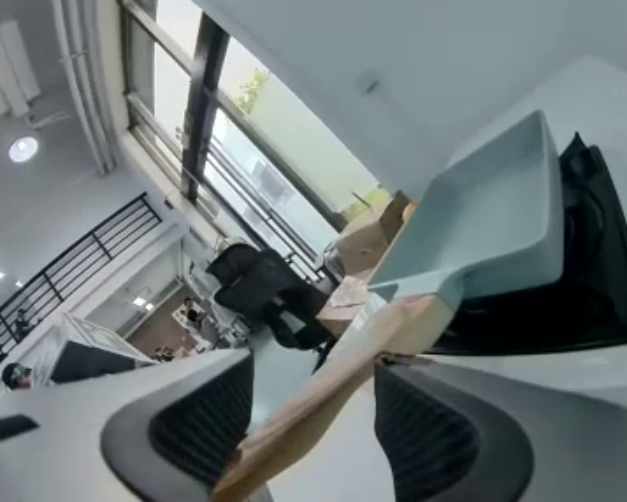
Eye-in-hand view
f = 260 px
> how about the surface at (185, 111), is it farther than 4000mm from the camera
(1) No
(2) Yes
(1)
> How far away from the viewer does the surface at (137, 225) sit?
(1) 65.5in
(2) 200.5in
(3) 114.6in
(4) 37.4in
(2)
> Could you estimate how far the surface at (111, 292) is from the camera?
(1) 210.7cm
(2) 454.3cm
(2)
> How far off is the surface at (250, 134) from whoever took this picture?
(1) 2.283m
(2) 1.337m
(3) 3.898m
(1)
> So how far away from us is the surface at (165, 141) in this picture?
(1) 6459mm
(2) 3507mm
(2)
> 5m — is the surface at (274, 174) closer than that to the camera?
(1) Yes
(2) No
(1)
